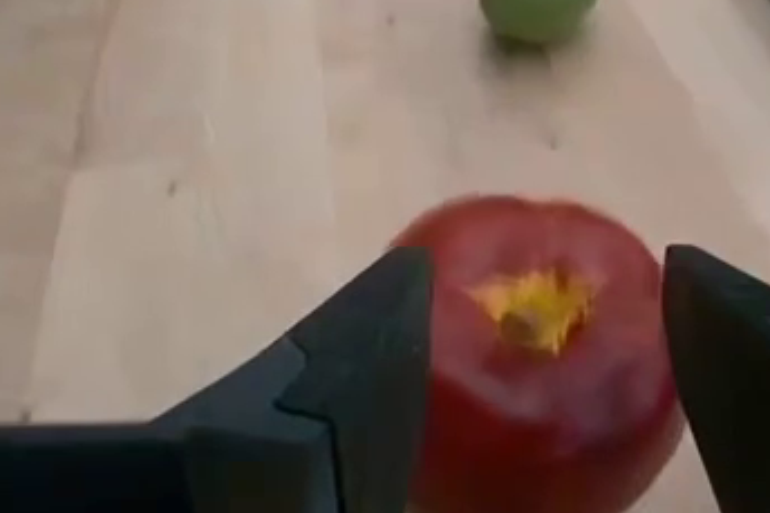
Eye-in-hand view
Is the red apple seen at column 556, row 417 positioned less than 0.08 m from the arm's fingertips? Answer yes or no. yes
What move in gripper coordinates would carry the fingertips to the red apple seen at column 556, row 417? 0.002 m right; 0.034 m down; 0.008 m forward
